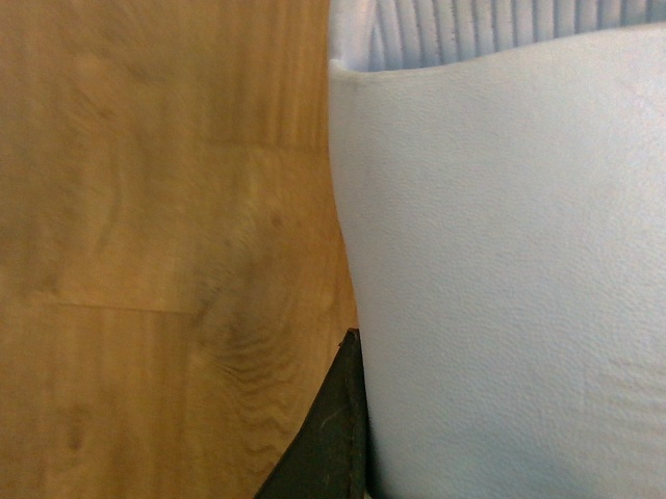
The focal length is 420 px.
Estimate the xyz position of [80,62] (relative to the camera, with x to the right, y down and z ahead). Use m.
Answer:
(-0.184, -0.141, 0.300)

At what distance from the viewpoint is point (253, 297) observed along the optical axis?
29.9 centimetres

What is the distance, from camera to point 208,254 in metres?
0.300

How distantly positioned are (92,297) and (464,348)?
1.020 ft

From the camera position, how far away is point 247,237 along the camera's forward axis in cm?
29.9

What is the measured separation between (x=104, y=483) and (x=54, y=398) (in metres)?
0.073

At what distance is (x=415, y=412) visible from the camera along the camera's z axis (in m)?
0.066

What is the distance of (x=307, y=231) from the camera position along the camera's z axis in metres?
0.298

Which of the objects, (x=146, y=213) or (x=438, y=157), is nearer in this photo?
(x=438, y=157)

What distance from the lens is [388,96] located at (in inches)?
2.69

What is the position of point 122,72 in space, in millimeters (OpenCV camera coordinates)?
(-153, -134, 300)

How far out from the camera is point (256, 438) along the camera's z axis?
30.1 centimetres

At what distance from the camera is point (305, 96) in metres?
0.298

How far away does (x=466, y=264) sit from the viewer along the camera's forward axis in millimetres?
63

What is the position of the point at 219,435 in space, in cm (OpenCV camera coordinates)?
(-8.3, 13.1, 30.2)

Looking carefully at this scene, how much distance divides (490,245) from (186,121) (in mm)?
287

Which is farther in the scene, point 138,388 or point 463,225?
point 138,388

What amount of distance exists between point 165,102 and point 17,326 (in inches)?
7.83

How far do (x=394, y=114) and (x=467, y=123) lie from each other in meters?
0.012

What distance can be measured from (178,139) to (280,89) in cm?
8.2
